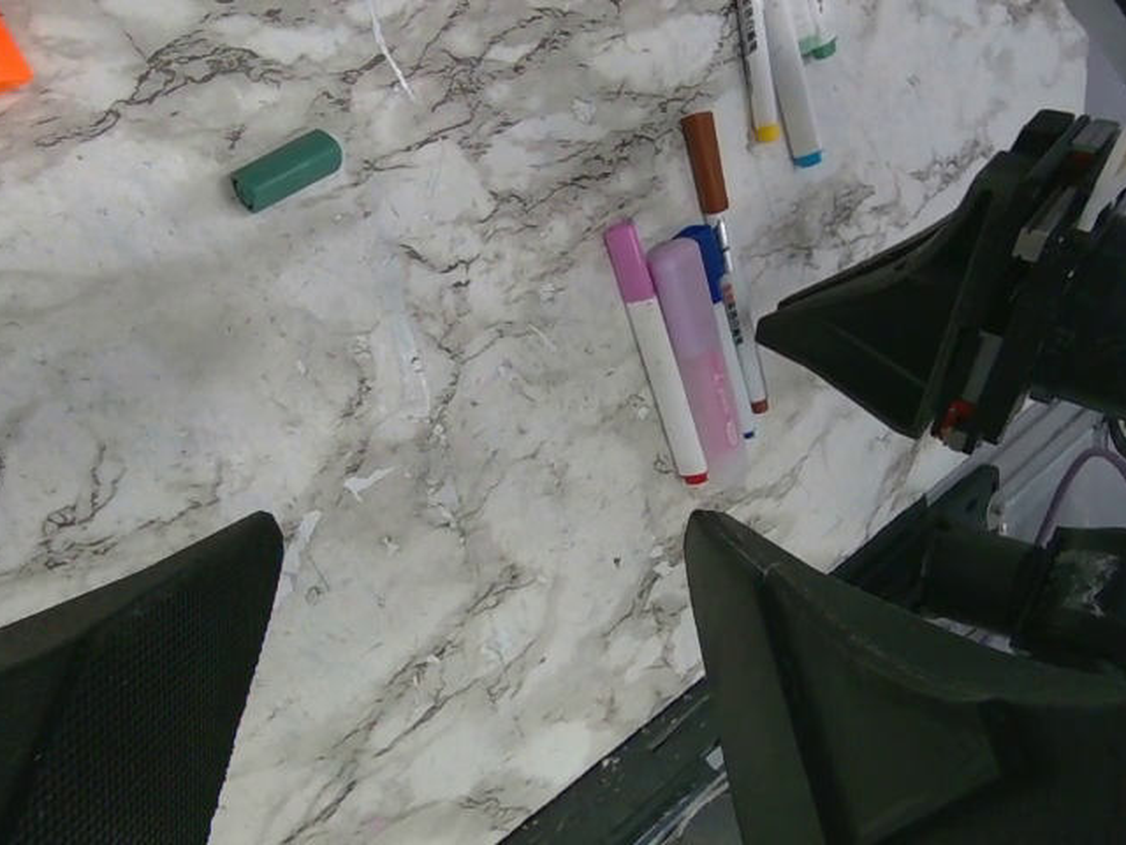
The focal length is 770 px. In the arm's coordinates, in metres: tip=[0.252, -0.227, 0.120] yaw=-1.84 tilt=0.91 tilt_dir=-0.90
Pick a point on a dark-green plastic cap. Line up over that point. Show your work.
Dark-green plastic cap: pixel (301, 162)
Going straight down, the gripper lands at: (277, 442)
Gap right in the image ~ 0.007 m
Gap up in the image ~ 0.081 m
Image right, in the arm's axes = (cos(yaw), sin(yaw)) = (cos(-1.84), sin(-1.84)) = (-0.266, -0.964)
Image up, in the arm's axes = (-sin(yaw), cos(yaw)) = (0.964, -0.266)
Move = gap right * image right + gap up * image up = 0.007 * (-0.266, -0.964) + 0.081 * (0.964, -0.266) = (0.076, -0.028) m
Target = tip + move = (0.252, -0.227) + (0.076, -0.028) = (0.328, -0.255) m
Length of the move = sqrt(0.076**2 + (-0.028)**2) = 0.081 m
Lined up before moving (within 0.02 m)? 0.081 >= 0.02, so no
